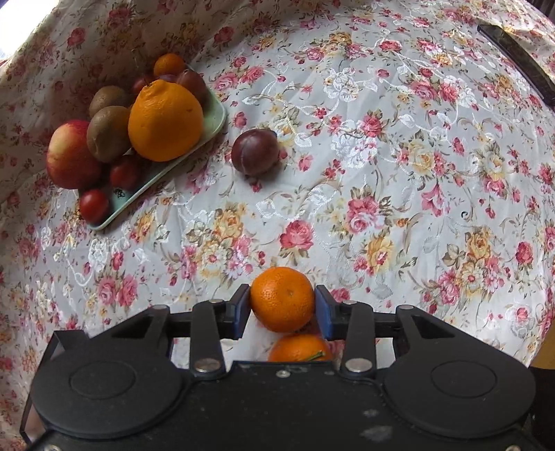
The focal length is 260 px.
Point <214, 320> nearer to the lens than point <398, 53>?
Yes.
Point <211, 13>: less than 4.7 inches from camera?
No.
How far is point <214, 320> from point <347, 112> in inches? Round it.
The 3D distance between point <214, 320> and point <347, 112> comes to 8 inches.
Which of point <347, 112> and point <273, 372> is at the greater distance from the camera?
From the camera's viewpoint, the farther of point <347, 112> and point <273, 372> is point <347, 112>.
